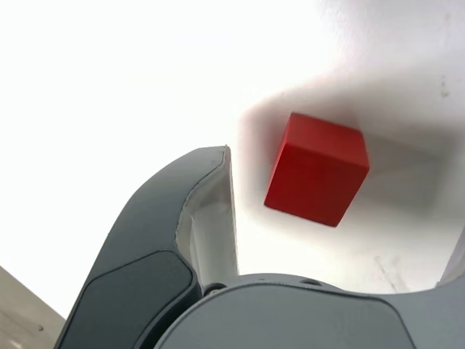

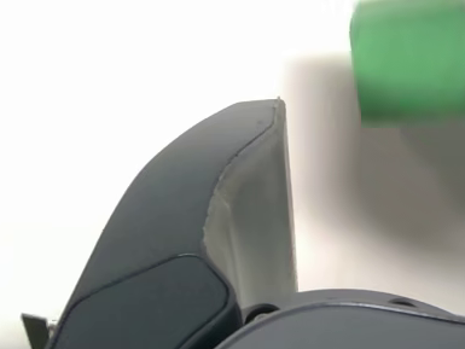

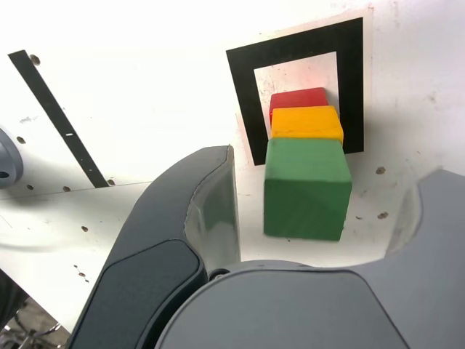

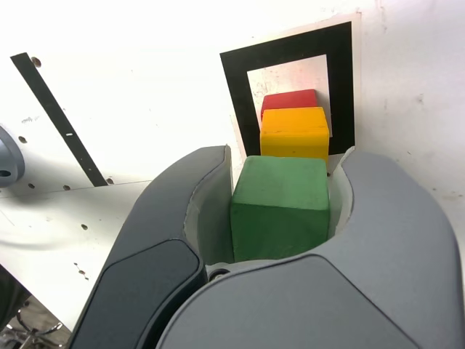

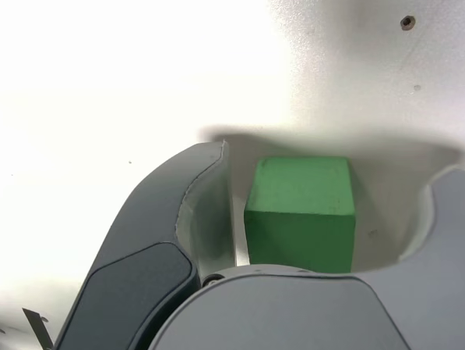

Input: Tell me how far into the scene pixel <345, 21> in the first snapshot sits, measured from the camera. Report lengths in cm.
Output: approximately 14.7 centimeters
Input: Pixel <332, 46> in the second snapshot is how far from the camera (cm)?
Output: approximately 20.0 centimeters
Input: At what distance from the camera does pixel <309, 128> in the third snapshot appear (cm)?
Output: approximately 16.8 centimeters
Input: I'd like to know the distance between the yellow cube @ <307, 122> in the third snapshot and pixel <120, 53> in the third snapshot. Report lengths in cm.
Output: approximately 16.3 centimeters
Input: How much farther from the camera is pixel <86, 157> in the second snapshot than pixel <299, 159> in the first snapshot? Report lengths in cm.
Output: 12.0 centimeters
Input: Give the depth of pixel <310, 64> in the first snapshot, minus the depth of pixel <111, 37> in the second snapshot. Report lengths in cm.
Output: -6.7 centimeters
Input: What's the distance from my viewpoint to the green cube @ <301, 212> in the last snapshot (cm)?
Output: approximately 10.8 centimeters
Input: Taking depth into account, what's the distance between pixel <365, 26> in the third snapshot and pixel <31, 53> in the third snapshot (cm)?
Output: approximately 27.0 centimeters
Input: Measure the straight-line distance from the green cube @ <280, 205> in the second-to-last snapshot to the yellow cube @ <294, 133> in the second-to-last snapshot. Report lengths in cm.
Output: approximately 7.6 centimeters
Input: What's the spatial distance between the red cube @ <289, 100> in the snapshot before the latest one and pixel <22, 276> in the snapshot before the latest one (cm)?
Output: approximately 55.3 centimeters
